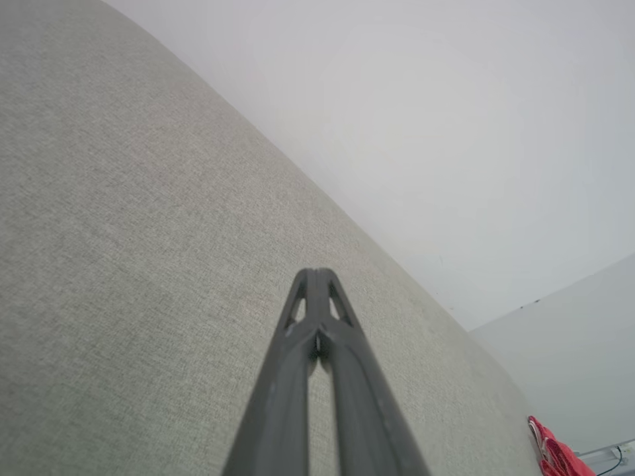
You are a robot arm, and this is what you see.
* **camera depth of point 72,225:** 6.8 inches.
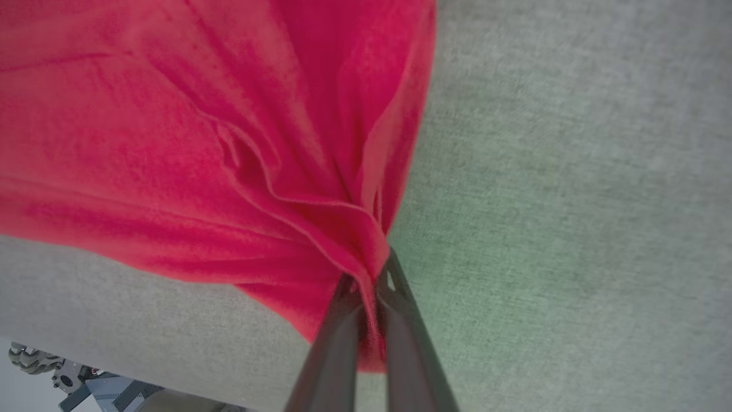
* **camera depth of the gathered hem at 320,217:** 3.5 inches.
